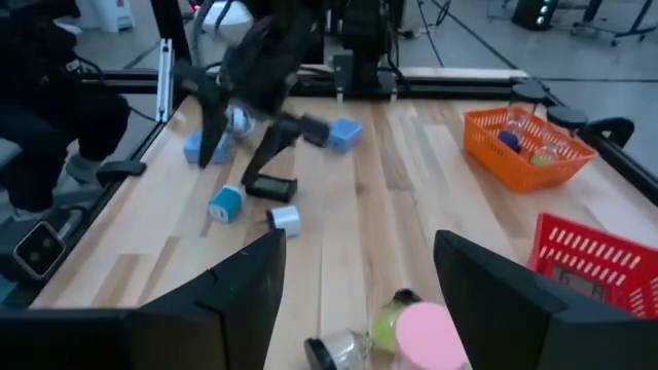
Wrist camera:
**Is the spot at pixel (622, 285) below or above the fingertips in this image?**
Below.

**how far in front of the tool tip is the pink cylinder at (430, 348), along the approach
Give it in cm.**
Roughly 5.2 centimetres.

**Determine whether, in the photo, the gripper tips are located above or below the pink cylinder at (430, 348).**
Above.

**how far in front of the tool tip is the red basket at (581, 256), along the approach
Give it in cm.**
Roughly 20.1 centimetres.

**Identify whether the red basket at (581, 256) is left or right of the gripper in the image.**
Right.

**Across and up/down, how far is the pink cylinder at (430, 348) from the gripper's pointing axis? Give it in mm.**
48 millimetres right; 100 millimetres down.

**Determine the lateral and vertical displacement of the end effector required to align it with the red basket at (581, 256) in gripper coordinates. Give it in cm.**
25.0 centimetres right; 13.2 centimetres down.

